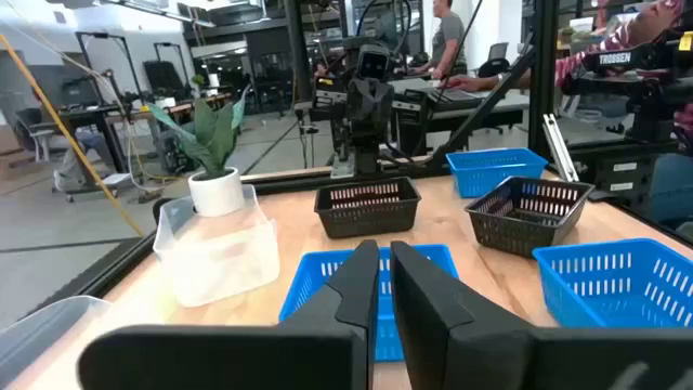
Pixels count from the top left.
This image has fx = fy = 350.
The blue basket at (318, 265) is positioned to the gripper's left.
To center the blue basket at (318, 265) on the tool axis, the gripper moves 1.7 in left and 5.6 in down.
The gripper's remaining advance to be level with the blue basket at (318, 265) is 9.3 in.
